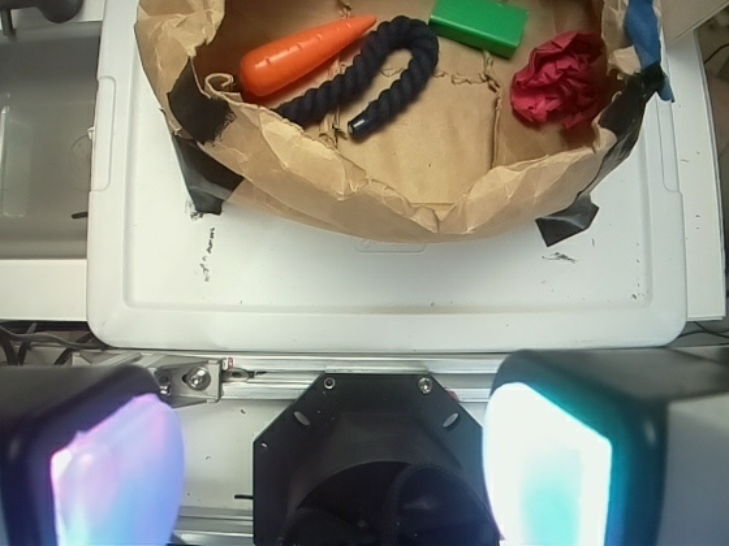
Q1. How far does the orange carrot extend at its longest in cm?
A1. 9.4 cm

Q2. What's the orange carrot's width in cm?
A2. 2.4 cm

